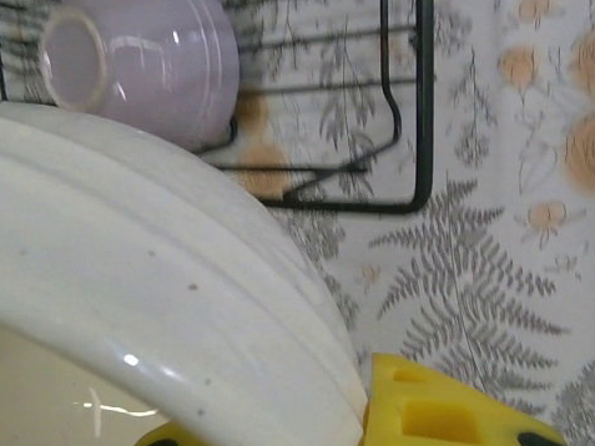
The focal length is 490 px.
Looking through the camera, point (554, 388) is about 238 mm away.
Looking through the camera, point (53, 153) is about 66 mm away.
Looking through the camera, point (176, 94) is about 257 mm away.
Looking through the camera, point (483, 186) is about 240 mm away.
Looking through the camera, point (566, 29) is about 208 mm away.
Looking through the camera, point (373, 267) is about 281 mm away.
